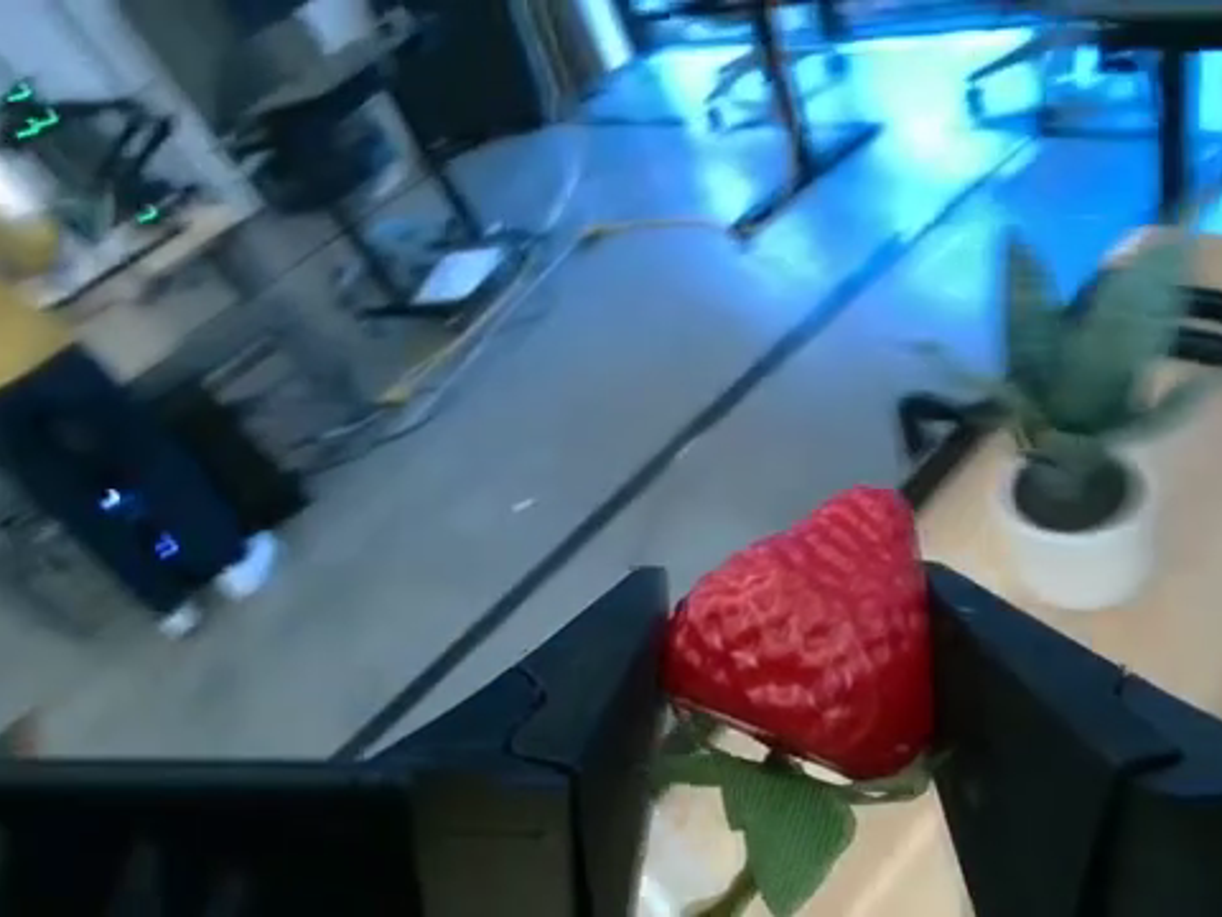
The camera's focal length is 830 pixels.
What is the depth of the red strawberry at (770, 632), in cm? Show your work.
Real span ≈ 2.8 cm
Edges: (670, 632), (927, 632)
Span in the image = 927 − 670 = 257 px
Depth = focal length × real span ÷ span in the image = 830 × 2.8 ÷ 257 = 9.0 cm
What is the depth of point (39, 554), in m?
2.56
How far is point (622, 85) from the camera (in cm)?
468.6
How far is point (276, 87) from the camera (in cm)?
271.3
